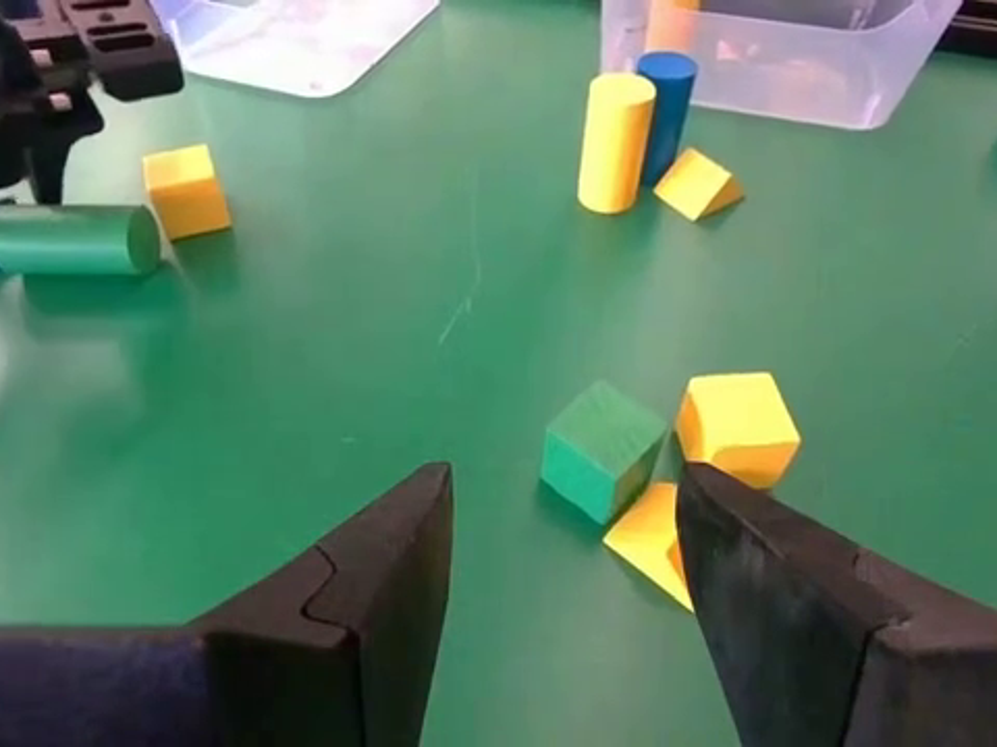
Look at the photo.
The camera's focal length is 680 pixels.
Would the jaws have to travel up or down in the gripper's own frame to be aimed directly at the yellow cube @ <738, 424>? Down.
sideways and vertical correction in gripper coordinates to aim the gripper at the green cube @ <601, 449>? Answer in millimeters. 18mm to the right; 39mm down.
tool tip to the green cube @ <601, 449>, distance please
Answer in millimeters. Around 108mm.
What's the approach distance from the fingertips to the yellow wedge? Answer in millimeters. Around 90mm.
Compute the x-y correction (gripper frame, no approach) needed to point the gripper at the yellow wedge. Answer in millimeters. 34mm to the right; 69mm down.
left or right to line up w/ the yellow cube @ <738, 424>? Right.
